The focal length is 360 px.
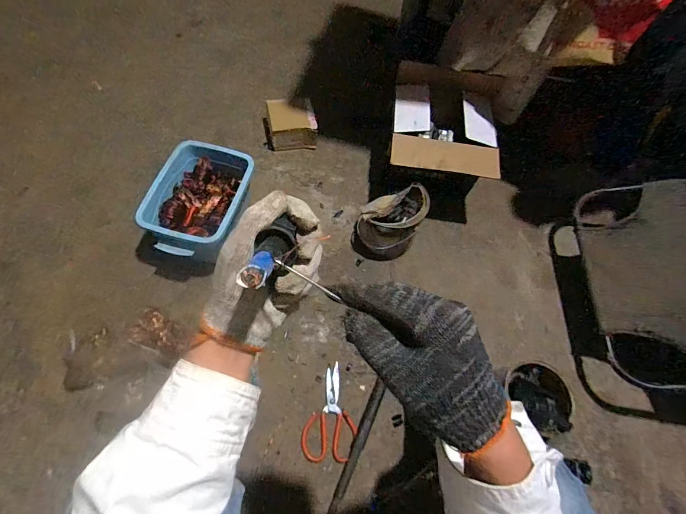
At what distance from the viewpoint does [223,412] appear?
28.5 centimetres

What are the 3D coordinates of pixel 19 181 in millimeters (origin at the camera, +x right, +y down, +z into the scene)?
(-885, -208, 982)

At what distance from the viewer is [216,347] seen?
29.1 cm

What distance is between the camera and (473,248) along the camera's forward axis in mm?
976

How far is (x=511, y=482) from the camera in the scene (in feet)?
0.745

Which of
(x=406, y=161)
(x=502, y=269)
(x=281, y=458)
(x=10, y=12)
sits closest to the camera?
(x=281, y=458)

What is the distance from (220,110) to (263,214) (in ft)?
3.430

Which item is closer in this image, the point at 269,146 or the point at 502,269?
the point at 502,269

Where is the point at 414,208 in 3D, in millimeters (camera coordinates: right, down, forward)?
(175, -119, 879)

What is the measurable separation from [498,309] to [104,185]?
1.116m

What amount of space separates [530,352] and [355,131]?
2.538 feet

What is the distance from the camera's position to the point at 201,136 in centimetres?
109.4

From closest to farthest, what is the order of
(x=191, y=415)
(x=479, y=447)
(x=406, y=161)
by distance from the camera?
(x=479, y=447) → (x=191, y=415) → (x=406, y=161)

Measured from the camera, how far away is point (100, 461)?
10.22 inches

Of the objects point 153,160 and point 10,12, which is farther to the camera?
point 10,12

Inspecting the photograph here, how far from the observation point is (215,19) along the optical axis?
4.313ft

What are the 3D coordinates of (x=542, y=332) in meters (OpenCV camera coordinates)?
(0.496, 0.187, 0.891)

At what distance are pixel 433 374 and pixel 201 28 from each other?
149.6 cm

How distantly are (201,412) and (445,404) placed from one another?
18.4 centimetres

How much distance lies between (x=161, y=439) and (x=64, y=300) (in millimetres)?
768

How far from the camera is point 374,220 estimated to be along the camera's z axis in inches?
33.79

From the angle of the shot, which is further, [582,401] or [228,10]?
[228,10]

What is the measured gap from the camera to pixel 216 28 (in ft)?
4.256
